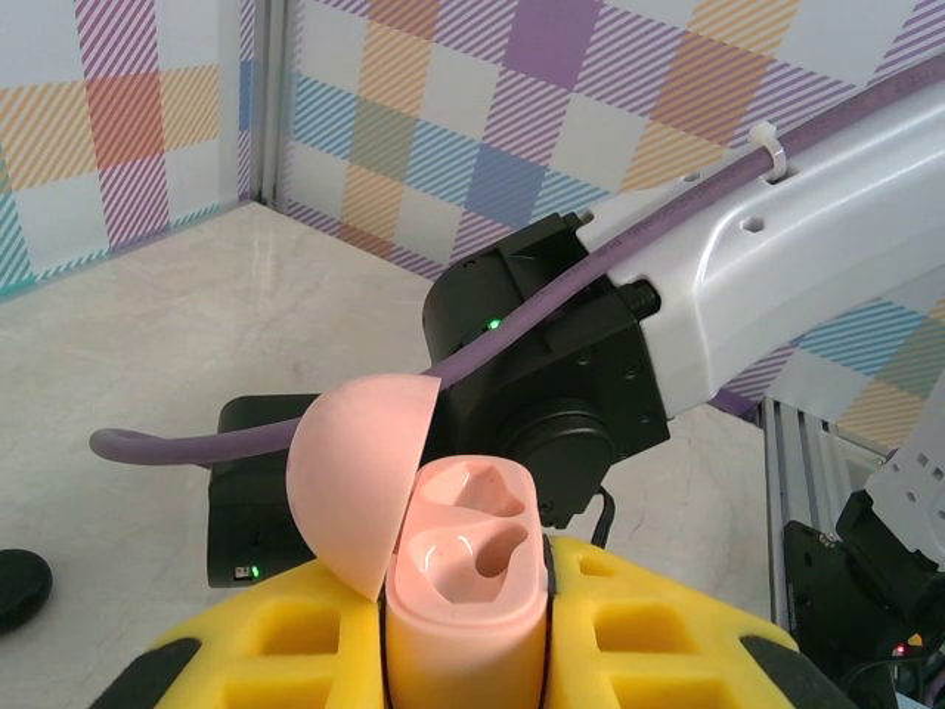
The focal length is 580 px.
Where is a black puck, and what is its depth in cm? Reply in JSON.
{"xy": [24, 569], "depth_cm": 32.9}
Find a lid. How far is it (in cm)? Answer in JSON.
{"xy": [359, 442], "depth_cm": 7.0}
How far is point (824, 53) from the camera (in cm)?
54.0
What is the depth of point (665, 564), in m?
0.47
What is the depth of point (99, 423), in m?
0.44
